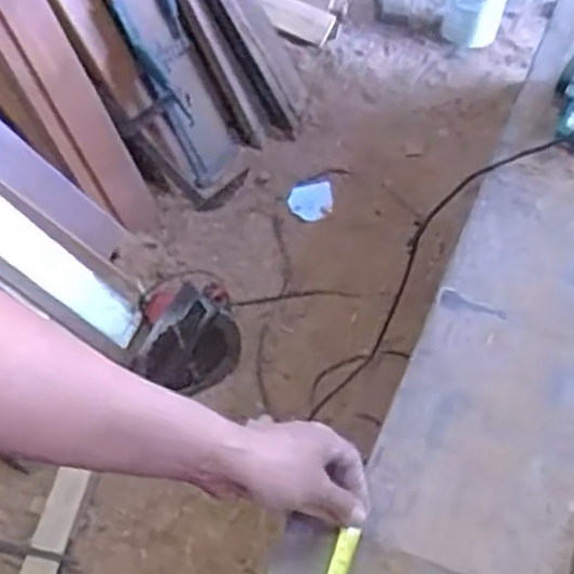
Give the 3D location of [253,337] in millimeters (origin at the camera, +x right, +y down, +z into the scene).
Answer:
(-72, 110, 1654)

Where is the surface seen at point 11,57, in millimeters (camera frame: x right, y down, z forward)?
(-565, -470, 1557)

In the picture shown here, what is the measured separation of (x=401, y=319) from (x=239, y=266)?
38.6 centimetres

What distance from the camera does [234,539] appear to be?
4.521ft

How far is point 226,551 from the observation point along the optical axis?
1.362m

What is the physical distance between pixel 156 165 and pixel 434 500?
126.0cm

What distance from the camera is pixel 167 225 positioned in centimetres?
175.6

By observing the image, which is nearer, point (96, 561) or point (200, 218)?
point (96, 561)

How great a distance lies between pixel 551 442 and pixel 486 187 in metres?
0.372

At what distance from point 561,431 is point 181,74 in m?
1.331

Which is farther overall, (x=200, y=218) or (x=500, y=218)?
(x=200, y=218)

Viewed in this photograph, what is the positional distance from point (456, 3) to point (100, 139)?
1272mm

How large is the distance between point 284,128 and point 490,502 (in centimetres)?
147.0

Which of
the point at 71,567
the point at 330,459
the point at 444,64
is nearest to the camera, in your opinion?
the point at 330,459

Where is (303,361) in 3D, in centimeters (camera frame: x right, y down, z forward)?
(3.4, 15.7, 160.7)

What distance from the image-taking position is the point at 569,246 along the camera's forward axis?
3.096 ft

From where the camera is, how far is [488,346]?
0.822 meters

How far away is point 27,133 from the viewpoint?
5.349 feet

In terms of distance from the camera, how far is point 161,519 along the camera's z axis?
1396mm

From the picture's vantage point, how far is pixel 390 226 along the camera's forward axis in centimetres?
188.3

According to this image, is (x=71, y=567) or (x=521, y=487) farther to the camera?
(x=71, y=567)

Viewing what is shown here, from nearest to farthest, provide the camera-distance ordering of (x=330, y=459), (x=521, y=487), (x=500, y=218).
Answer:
(x=330, y=459) → (x=521, y=487) → (x=500, y=218)

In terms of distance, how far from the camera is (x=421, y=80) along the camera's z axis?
2.263 metres
